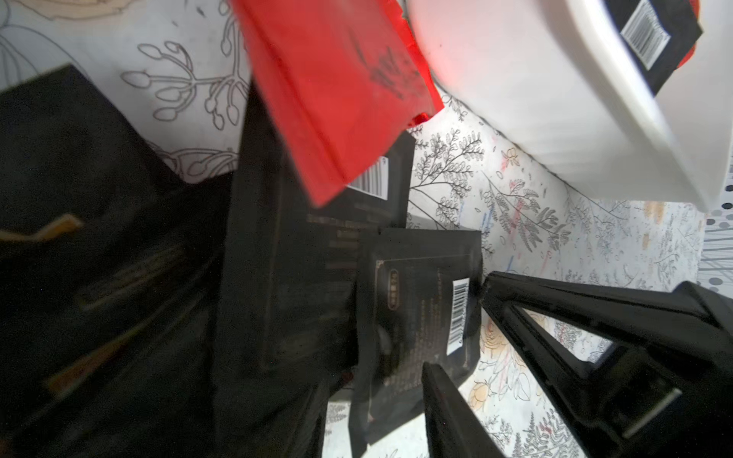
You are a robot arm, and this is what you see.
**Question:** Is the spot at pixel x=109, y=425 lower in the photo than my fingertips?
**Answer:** yes

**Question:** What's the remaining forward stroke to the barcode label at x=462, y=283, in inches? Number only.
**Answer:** 1.7

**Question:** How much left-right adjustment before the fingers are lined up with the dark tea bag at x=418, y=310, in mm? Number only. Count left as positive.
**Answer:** -21

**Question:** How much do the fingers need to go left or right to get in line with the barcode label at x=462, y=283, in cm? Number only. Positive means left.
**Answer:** -4.7

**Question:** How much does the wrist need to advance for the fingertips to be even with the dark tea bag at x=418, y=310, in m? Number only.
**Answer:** 0.021

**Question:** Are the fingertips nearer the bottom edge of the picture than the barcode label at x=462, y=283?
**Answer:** yes

